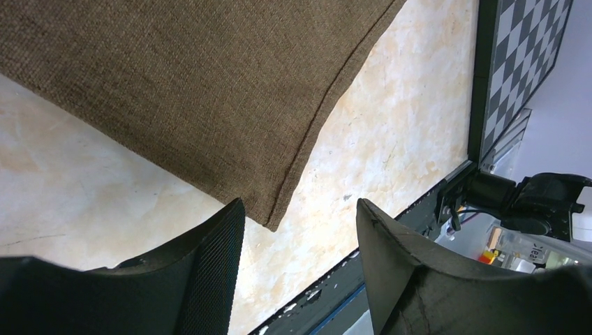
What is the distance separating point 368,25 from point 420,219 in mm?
305

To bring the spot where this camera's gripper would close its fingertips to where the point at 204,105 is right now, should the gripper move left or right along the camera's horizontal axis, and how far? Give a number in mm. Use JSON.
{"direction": "left", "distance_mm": 47}

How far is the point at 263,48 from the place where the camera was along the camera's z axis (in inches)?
6.47

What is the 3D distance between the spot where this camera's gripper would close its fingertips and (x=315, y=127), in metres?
0.07

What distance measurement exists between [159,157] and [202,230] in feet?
0.19

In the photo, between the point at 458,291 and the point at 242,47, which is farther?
the point at 242,47

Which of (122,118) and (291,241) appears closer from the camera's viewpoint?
(122,118)

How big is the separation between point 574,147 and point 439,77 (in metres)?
0.52

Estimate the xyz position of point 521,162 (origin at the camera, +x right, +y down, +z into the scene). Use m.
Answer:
(0.531, -0.013, 0.720)

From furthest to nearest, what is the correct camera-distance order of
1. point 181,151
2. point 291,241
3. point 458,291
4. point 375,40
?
1. point 291,241
2. point 375,40
3. point 181,151
4. point 458,291

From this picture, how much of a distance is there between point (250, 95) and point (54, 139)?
0.09 meters

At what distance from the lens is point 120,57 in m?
0.12

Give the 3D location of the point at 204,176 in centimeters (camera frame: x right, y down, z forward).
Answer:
(-5.1, 0.5, 16.0)

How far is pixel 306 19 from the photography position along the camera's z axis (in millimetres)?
177

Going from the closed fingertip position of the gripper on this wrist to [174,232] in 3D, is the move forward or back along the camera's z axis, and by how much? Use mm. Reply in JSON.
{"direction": "forward", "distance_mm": 24}

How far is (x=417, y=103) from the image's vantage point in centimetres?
31.2

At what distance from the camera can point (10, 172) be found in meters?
0.12

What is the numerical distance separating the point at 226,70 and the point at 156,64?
3.5 centimetres

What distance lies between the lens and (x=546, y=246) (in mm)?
717

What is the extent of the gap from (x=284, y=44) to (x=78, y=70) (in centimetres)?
10.3

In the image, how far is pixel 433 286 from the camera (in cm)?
6.3

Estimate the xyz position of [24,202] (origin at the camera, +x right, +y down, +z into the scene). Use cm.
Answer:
(-11.3, 1.4, 12.1)

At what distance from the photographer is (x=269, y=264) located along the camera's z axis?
24.1cm

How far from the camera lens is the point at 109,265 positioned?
0.505ft

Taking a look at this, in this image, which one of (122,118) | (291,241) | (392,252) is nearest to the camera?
(392,252)

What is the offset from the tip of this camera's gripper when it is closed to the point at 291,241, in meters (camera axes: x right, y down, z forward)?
(-0.008, 0.042, 0.101)
